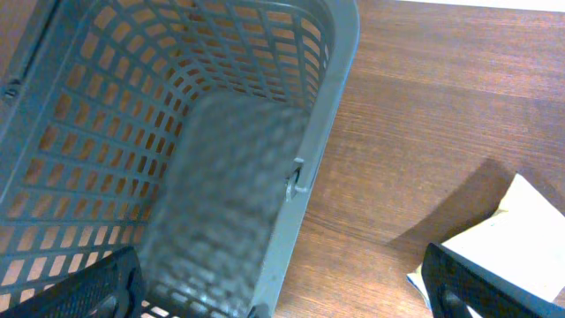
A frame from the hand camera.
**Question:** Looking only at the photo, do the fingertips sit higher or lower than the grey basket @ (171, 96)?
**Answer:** Lower.

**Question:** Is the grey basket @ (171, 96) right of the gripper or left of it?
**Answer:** Left.

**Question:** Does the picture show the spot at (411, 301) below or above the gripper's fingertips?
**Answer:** Below.

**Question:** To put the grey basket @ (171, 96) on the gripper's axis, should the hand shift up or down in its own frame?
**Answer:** Down.

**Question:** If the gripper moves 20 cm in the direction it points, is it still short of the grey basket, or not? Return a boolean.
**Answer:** True

